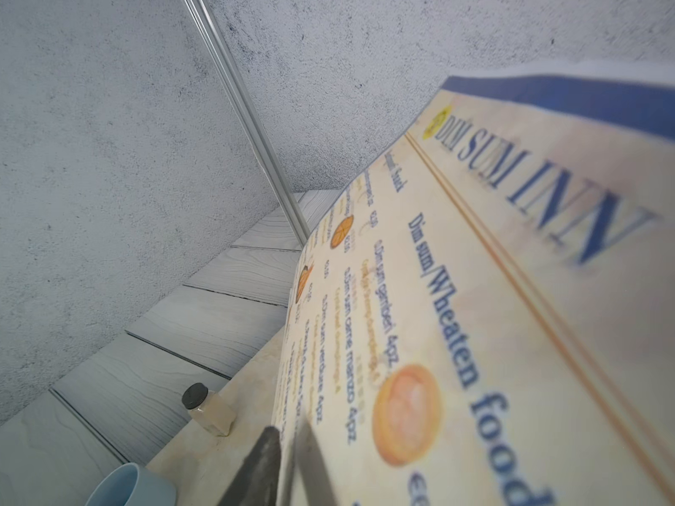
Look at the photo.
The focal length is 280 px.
What is the depth value of the surface at (76, 437)? It's roughly 47.6 cm from the lens.
Depth check: which is nearer the camera, the surface at (185, 175) or the surface at (374, 395)? Should be the surface at (374, 395).
What's the difference between how far the surface at (254, 181) is and how far the surface at (8, 200) is from the camera? Around 26.7 cm deeper.
Give me the direct distance from the surface at (76, 437) to the surface at (374, 395). ~67.0 cm
